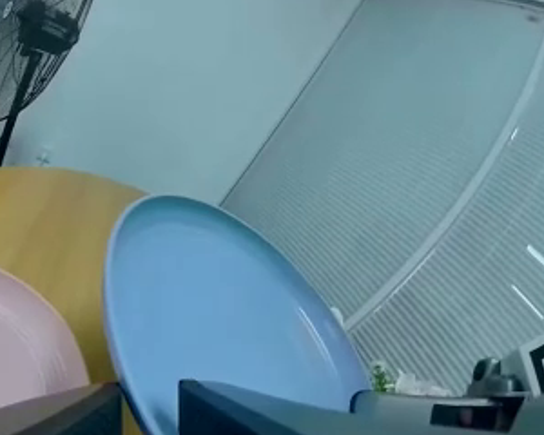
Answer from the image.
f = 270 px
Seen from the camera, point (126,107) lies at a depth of 53.1 inches.
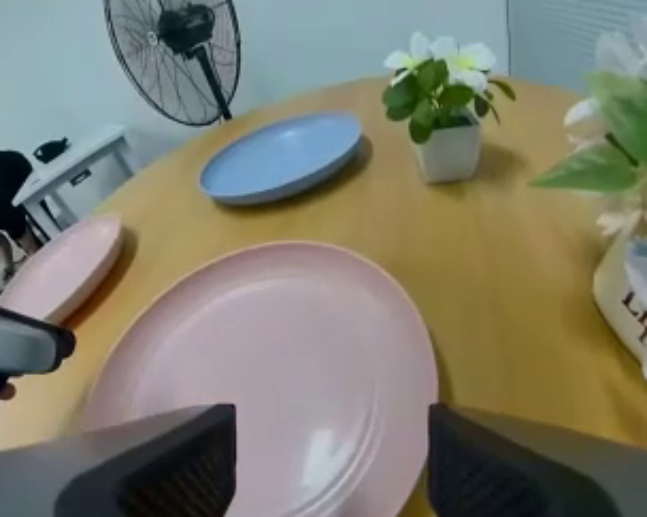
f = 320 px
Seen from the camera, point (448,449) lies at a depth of 3.0 inches.
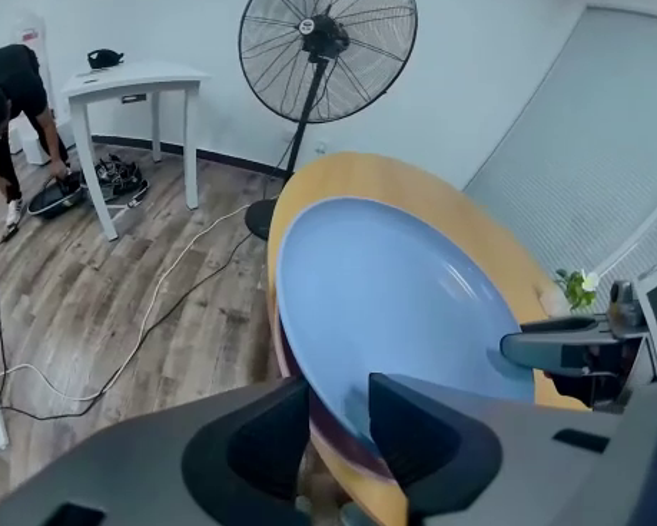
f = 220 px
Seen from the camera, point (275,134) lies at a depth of 58.3 inches.
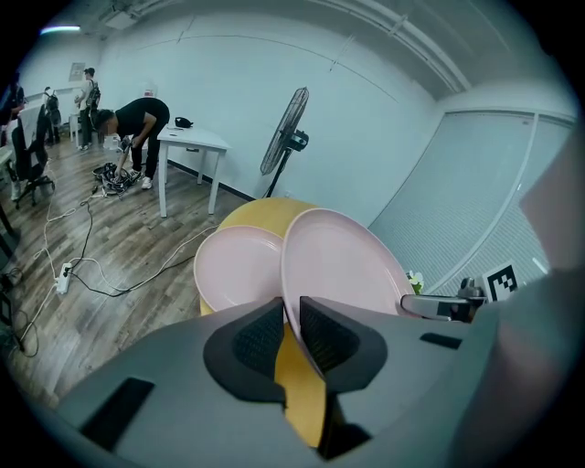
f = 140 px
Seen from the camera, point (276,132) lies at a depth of 37.7 inches.
